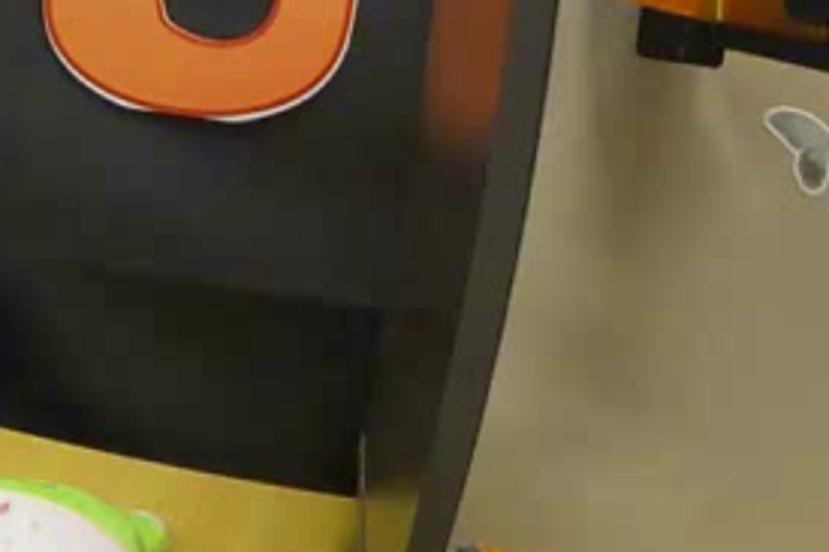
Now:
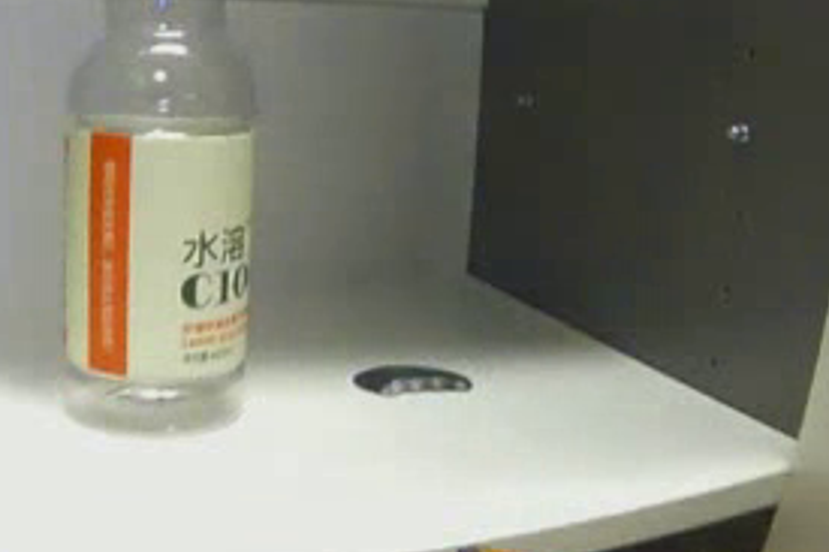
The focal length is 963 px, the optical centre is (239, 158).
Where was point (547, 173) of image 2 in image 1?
out of view
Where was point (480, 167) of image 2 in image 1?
out of view
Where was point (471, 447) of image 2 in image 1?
out of view
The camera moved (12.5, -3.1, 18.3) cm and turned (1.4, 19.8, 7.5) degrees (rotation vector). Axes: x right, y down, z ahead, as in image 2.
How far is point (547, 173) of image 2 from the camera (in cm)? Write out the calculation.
In image 1: out of view, so can't triangulate
Depth ≈ 42.6 cm
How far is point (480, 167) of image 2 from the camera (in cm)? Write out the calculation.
In image 1: out of view, so can't triangulate
Depth ≈ 48.4 cm
